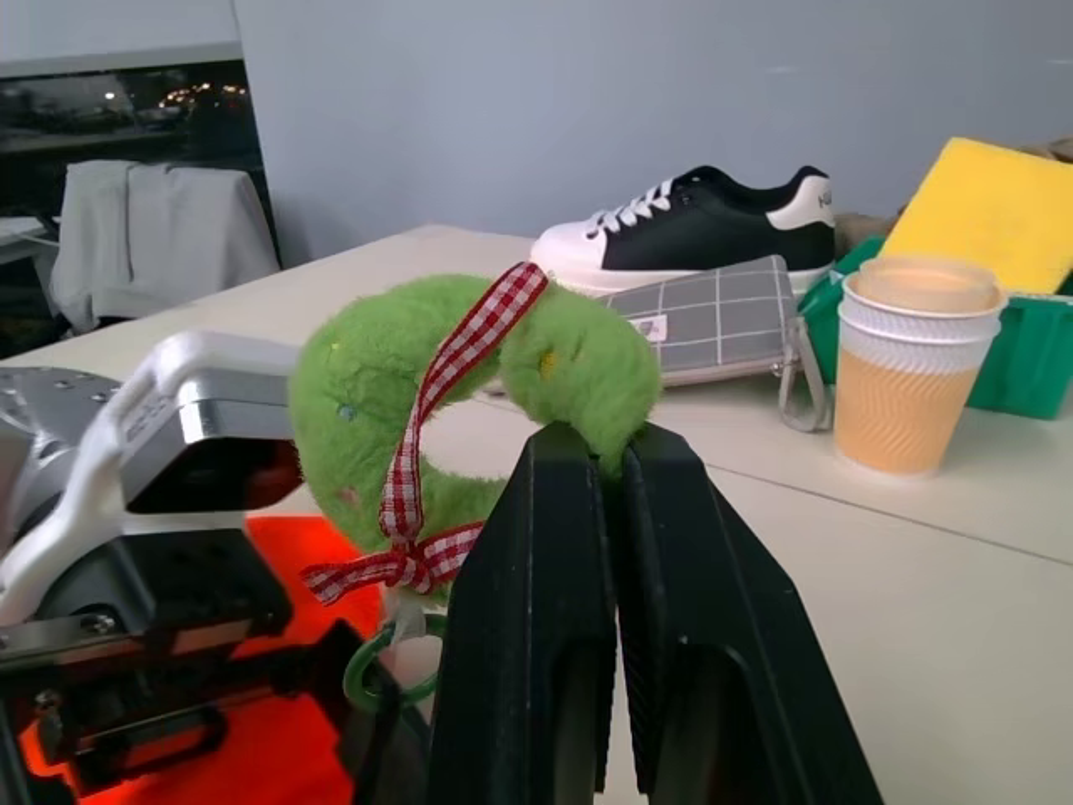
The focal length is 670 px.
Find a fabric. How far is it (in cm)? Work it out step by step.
Pixel: (146, 230)
Opposite edges: (60, 253), (258, 201)
Size in pixels = sqrt((258 - 60)**2 + (253 - 201)**2) = 205 px
True size ~ 37.5 cm
Depth = focal length * true size / size in pixels = 670 * 37.5 / 205 = 122.6 cm
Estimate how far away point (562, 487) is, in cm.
7.4
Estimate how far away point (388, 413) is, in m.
0.106
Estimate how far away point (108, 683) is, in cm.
15.1
